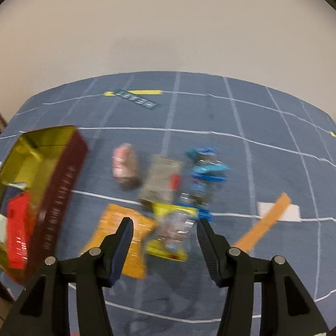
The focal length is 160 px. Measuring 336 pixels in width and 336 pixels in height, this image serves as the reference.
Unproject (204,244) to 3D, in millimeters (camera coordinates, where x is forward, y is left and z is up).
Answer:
(93, -24, -49)

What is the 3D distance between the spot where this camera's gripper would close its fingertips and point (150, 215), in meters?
0.053

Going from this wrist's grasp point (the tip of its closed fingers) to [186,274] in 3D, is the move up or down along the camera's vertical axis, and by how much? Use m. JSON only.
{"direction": "down", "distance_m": 0.065}

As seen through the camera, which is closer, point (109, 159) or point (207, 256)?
point (207, 256)

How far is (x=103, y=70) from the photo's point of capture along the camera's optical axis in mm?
396

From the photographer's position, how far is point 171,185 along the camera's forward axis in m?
0.167

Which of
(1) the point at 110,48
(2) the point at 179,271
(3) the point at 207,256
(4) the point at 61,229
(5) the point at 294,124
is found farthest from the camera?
(1) the point at 110,48

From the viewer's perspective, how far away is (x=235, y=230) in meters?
0.160

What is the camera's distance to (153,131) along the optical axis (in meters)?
0.251

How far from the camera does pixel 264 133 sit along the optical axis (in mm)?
245

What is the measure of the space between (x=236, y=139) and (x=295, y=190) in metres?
0.126

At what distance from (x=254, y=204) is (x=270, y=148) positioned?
113 mm

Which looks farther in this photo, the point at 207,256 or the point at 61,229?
the point at 61,229

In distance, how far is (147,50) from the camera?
1.117 ft

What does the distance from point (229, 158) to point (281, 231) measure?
0.415 feet

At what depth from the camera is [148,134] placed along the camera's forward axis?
0.811 ft

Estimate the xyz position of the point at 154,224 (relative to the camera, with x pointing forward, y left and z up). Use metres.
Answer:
(0.158, 0.014, -0.059)

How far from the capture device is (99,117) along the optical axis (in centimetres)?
28.5

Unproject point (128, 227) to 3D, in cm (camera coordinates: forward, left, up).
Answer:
(10.1, 2.7, -4.0)

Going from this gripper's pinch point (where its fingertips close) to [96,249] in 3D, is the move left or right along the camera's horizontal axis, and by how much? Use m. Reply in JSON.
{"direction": "left", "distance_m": 0.037}

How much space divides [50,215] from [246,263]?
0.202 m

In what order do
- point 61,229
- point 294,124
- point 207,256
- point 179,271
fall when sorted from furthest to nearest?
point 294,124 → point 61,229 → point 179,271 → point 207,256

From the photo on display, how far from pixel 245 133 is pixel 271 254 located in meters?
0.192

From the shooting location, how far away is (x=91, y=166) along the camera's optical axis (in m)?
0.219

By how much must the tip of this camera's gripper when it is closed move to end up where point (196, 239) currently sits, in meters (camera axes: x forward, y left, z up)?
(0.031, -0.034, -0.033)

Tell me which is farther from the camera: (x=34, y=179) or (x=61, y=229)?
(x=34, y=179)

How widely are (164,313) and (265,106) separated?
1.356 ft
